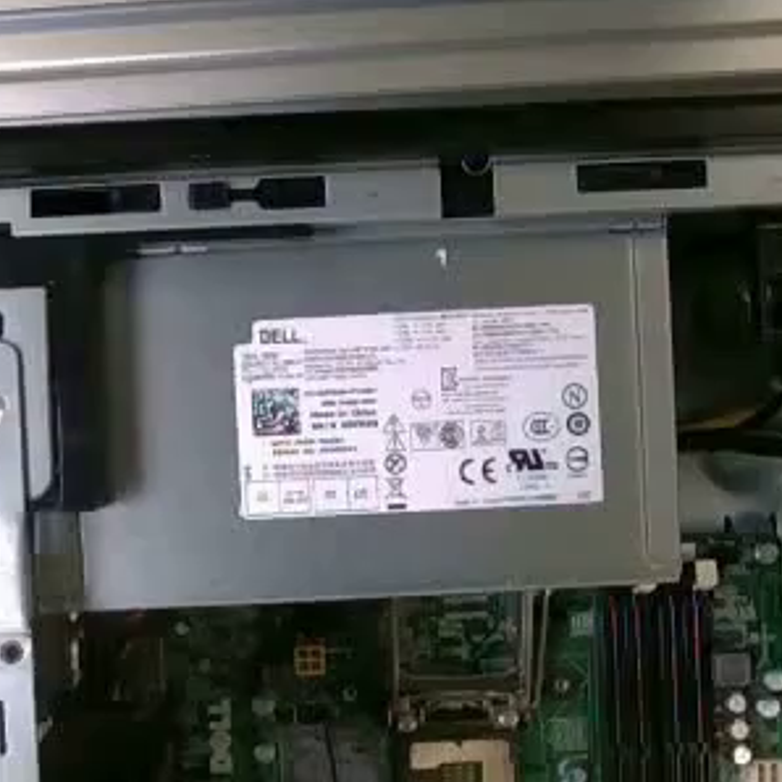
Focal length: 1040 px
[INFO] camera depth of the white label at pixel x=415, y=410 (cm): 22.2
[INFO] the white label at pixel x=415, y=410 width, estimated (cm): 4.2
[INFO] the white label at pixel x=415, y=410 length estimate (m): 0.077
